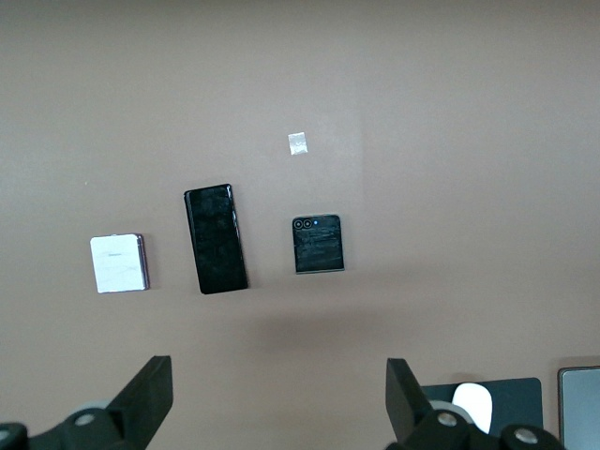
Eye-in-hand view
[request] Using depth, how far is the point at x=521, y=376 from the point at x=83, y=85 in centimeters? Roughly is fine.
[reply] 79 cm
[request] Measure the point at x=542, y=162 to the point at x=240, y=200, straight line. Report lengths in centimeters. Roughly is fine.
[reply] 44 cm
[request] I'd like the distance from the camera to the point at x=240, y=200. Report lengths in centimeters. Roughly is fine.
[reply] 54 cm
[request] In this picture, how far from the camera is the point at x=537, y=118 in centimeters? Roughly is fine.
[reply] 51 cm
